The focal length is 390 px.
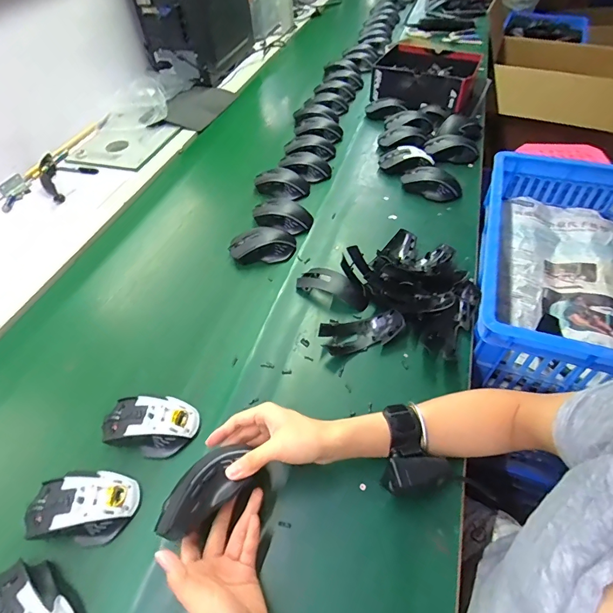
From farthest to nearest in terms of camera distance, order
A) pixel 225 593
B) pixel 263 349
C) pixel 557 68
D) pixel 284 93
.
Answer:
pixel 557 68 → pixel 284 93 → pixel 263 349 → pixel 225 593

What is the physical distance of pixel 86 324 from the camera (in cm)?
71.5

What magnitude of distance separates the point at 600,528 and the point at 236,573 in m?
0.305

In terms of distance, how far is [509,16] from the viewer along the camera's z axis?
1989 mm

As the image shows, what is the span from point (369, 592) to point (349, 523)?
6.2 centimetres

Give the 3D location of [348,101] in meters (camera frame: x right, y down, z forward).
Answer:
(0.114, -0.562, 1.066)

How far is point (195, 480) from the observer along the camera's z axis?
37.6cm

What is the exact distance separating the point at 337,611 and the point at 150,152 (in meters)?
0.949

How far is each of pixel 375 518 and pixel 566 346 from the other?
0.314 metres

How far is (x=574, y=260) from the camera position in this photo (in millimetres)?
717

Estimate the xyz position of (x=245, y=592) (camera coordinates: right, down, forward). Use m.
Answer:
(-0.056, 0.262, 0.357)

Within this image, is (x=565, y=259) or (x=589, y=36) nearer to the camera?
(x=565, y=259)

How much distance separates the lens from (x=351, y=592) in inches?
15.12

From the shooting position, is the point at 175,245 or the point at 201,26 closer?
the point at 175,245

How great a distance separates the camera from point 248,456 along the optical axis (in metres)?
0.390

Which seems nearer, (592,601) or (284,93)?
(592,601)

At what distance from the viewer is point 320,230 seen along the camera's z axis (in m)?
0.732

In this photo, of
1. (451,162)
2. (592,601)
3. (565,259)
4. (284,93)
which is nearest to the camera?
(592,601)

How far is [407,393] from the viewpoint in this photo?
51.6cm

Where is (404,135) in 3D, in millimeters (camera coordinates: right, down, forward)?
(223, -386, 881)

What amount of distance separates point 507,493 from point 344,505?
59.5cm

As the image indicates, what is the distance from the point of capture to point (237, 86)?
1.166m

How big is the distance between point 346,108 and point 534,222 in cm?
57.3
